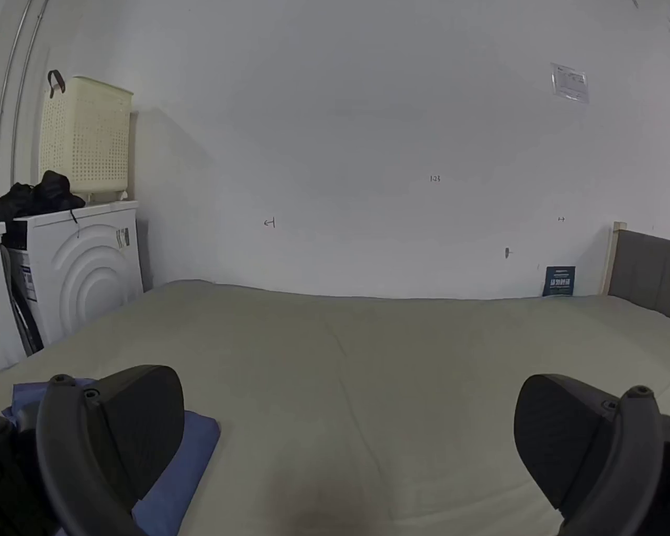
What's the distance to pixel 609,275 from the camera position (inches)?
39.5
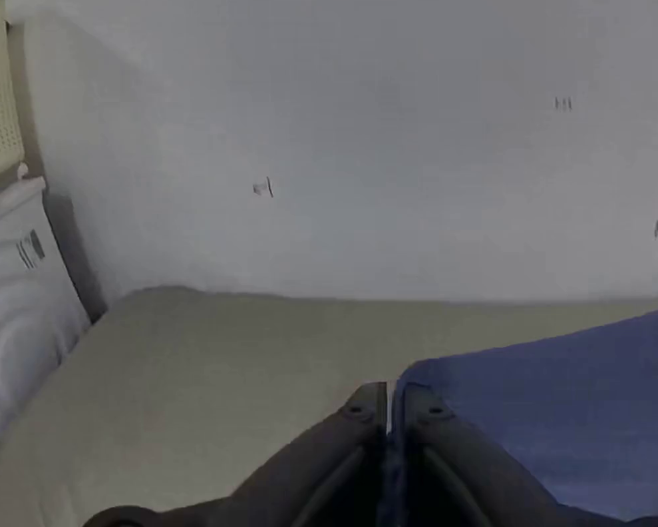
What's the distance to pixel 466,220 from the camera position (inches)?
30.8
